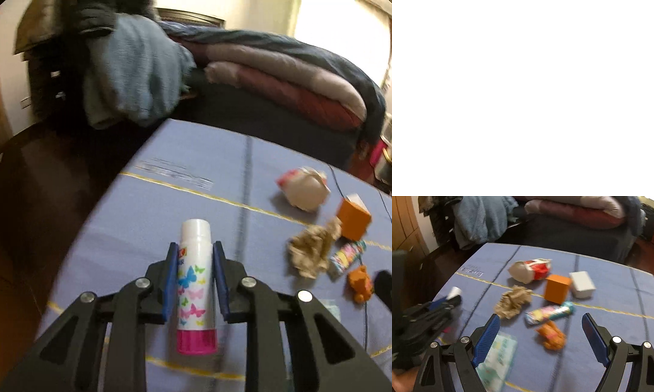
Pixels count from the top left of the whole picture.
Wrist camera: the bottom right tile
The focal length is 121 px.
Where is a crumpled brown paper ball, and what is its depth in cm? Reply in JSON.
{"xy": [513, 301], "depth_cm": 17.8}
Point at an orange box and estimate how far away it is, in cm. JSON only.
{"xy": [557, 288], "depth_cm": 18.3}
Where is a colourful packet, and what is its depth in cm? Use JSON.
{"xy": [550, 314], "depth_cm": 17.9}
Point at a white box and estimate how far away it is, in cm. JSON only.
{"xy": [582, 284], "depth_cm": 21.0}
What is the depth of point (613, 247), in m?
0.412
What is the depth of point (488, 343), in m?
0.080
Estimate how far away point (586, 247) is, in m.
0.491
